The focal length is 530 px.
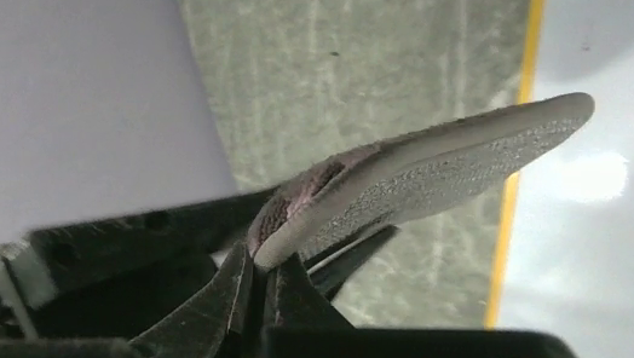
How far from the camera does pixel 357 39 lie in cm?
37.9

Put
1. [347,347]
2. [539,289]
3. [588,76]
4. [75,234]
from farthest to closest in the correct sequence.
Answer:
1. [539,289]
2. [588,76]
3. [75,234]
4. [347,347]

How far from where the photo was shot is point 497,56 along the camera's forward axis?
11.62 inches

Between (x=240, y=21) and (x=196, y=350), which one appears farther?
(x=240, y=21)

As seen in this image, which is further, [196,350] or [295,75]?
[295,75]

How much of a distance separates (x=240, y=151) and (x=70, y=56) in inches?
8.13

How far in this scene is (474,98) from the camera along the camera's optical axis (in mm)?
317

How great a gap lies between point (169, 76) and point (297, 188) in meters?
0.520

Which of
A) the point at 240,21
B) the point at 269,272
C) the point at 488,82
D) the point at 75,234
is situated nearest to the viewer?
the point at 269,272

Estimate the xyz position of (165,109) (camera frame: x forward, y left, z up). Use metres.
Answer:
(0.604, 0.177, 0.081)

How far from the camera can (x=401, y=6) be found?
1.102ft

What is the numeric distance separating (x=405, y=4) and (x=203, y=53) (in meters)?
0.310

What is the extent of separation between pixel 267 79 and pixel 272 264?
39.4 cm

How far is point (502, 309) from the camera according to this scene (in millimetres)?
361

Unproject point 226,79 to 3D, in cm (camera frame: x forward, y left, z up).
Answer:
(56.2, 9.7, 10.7)

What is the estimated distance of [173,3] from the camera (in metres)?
0.595

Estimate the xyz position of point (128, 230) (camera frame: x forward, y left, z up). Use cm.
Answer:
(17.1, 6.3, -1.7)

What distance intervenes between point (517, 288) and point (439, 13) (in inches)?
7.07

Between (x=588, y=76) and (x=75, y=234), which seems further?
(x=588, y=76)

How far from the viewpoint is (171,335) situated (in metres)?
0.079

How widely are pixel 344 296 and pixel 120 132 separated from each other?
0.998 ft

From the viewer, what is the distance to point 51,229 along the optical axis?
0.511 feet

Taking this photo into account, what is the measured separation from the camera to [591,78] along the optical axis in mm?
258
